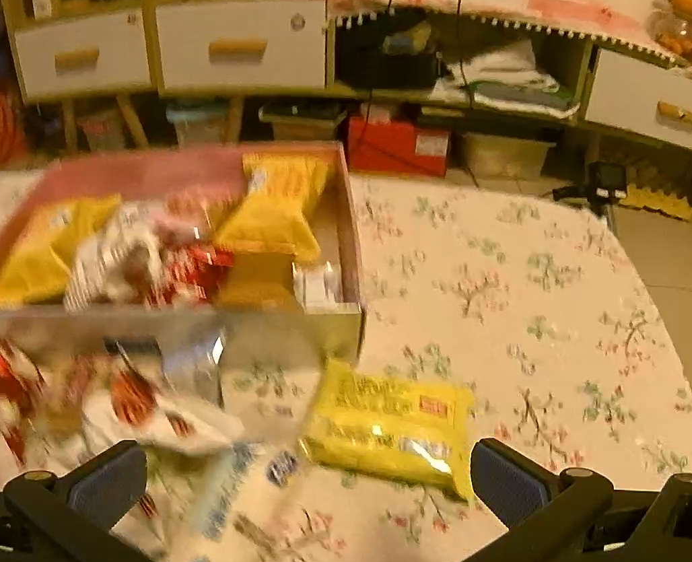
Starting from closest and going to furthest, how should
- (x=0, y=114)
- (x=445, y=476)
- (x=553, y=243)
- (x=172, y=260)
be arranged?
(x=445, y=476)
(x=172, y=260)
(x=553, y=243)
(x=0, y=114)

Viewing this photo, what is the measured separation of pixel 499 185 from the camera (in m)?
1.124

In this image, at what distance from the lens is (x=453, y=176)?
3.716ft

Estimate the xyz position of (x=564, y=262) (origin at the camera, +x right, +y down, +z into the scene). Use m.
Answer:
(0.175, -0.018, 0.376)

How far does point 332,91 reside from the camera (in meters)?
1.026

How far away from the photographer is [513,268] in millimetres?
365

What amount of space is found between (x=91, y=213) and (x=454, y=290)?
266mm

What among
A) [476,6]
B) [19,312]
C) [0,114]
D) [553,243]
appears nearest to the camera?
[19,312]

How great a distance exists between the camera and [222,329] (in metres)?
0.254

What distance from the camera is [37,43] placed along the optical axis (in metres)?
0.936

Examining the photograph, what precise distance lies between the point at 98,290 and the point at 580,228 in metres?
0.392

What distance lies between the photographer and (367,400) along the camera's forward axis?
235 millimetres

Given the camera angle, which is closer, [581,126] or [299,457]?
[299,457]

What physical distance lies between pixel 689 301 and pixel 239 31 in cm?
109.6

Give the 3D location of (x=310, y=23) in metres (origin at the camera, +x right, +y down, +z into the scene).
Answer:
(-0.063, -0.526, 0.926)

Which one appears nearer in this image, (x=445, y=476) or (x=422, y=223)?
(x=445, y=476)

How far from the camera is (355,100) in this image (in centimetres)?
107.5

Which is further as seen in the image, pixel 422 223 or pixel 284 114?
pixel 284 114

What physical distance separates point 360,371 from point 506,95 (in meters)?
0.884

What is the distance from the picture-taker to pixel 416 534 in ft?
0.676

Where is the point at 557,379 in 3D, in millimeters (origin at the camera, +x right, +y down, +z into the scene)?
(130, 57, 283)

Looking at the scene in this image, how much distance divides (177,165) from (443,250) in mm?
229

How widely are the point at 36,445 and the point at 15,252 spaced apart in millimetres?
135
